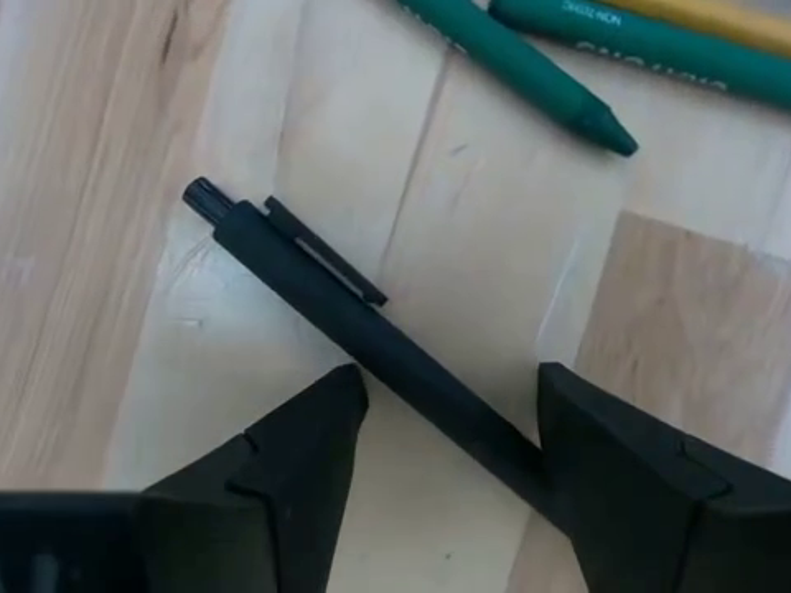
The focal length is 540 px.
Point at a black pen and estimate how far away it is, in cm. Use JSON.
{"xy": [346, 313], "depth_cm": 8.8}
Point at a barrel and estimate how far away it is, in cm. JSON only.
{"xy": [503, 445], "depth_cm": 9.2}
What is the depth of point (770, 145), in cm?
8.5
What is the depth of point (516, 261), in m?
0.088
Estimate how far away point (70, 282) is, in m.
0.088
